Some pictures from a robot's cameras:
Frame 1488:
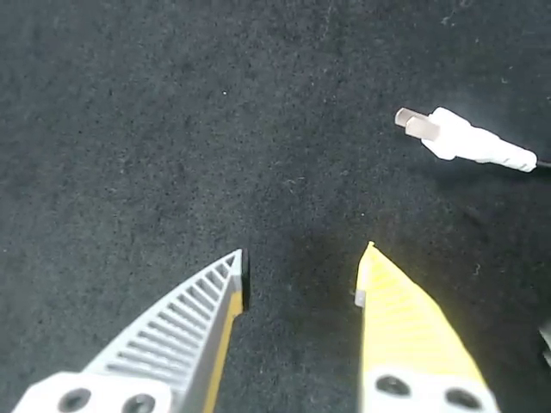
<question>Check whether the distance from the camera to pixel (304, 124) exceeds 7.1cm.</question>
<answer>yep</answer>
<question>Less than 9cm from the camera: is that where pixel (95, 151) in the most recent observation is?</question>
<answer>nope</answer>
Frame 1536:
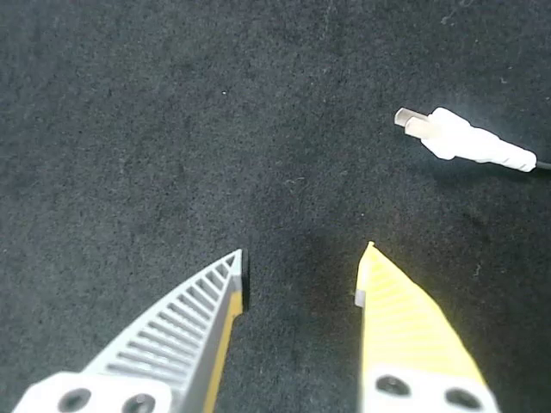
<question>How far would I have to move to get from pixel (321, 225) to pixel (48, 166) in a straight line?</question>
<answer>11.4cm</answer>
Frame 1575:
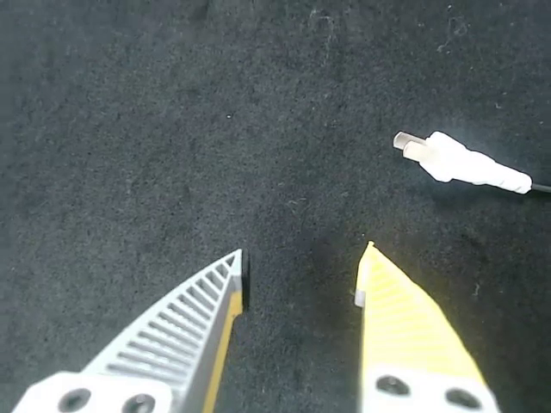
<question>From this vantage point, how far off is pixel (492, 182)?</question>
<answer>15.2cm</answer>
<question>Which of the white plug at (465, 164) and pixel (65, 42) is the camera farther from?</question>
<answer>pixel (65, 42)</answer>
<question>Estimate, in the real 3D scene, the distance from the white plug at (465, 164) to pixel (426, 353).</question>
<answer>8.7cm</answer>
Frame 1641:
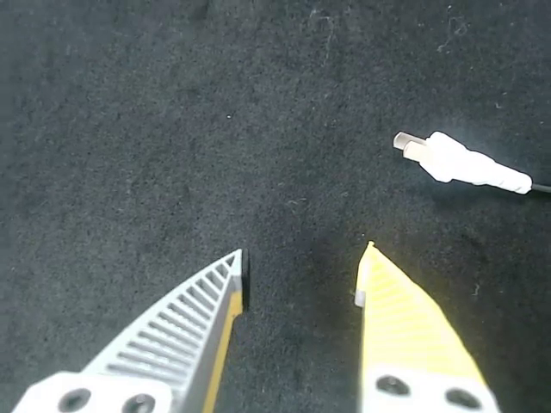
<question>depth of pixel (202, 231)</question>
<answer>16.2cm</answer>
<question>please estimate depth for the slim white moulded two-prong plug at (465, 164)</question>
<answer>14.9cm</answer>
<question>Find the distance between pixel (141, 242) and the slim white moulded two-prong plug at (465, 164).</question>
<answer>13.1cm</answer>
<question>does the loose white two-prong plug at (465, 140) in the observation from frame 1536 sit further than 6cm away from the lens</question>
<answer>yep</answer>
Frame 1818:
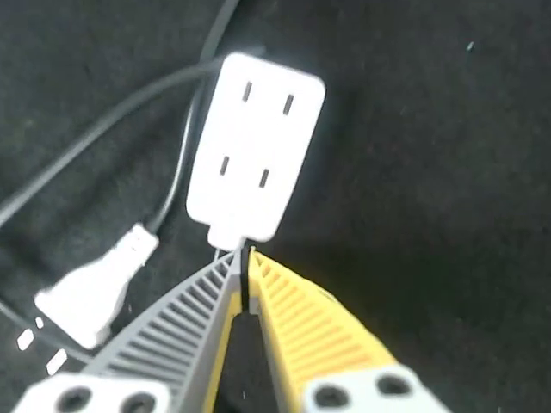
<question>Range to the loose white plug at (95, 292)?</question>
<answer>12.6cm</answer>
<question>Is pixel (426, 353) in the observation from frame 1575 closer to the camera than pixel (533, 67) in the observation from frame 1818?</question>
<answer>yep</answer>
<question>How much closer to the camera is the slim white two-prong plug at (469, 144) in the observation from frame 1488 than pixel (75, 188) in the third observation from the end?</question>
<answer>2.3cm</answer>
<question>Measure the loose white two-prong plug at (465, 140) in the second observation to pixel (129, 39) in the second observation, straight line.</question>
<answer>13.9cm</answer>
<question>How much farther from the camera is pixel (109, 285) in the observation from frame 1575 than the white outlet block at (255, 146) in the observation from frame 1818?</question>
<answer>4.5cm</answer>
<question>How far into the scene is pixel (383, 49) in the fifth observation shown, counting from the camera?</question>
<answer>13.0cm</answer>
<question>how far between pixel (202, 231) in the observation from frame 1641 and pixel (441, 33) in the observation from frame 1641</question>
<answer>13.0cm</answer>
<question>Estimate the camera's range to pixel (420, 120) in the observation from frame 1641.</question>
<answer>16.2cm</answer>
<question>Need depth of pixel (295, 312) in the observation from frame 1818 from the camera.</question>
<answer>9.9cm</answer>
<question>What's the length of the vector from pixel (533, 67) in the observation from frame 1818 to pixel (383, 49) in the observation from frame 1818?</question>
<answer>4.9cm</answer>
